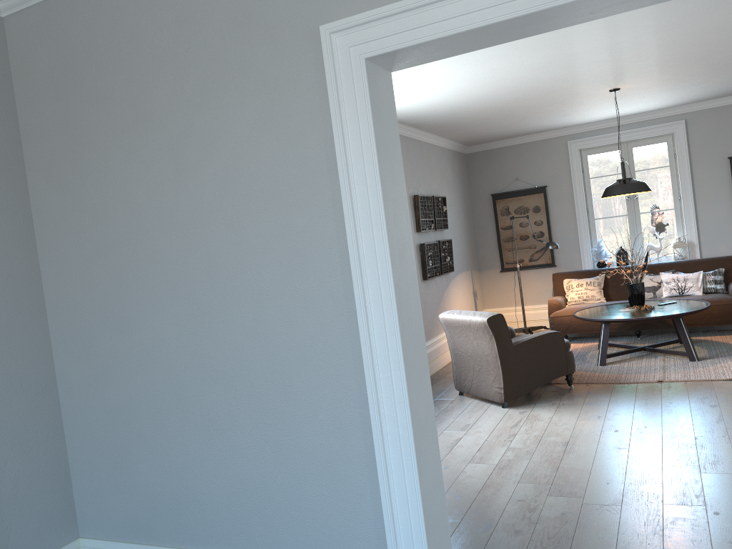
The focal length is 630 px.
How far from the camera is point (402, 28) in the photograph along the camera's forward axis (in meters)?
1.97

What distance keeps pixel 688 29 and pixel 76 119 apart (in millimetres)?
4214

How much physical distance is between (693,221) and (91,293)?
7620mm

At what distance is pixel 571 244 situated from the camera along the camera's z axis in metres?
8.76

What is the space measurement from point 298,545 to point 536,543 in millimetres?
1238

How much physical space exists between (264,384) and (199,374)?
30 centimetres

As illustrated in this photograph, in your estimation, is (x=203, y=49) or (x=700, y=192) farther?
(x=700, y=192)

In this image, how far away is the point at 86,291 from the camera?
267 cm

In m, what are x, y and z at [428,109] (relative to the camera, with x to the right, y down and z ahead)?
(0.61, -1.58, 6.20)

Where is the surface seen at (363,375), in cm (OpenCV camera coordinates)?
(-1, 36, 215)

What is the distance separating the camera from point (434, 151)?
795 centimetres

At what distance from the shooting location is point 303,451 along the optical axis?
7.49 feet

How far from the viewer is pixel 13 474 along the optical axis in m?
2.57

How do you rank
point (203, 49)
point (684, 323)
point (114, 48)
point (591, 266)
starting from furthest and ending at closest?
point (591, 266), point (684, 323), point (114, 48), point (203, 49)

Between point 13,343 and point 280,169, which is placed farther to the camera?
point 13,343

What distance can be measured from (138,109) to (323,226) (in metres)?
0.93

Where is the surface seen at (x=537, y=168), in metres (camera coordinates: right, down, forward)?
(2.39, -1.43, 8.86)

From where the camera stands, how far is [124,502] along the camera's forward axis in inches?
106

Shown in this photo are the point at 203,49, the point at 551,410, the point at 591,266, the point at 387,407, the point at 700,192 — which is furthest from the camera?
the point at 591,266

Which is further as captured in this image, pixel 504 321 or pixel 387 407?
pixel 504 321

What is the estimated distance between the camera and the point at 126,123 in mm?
2499

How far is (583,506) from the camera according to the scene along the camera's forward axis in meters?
3.26

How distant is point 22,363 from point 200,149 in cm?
121
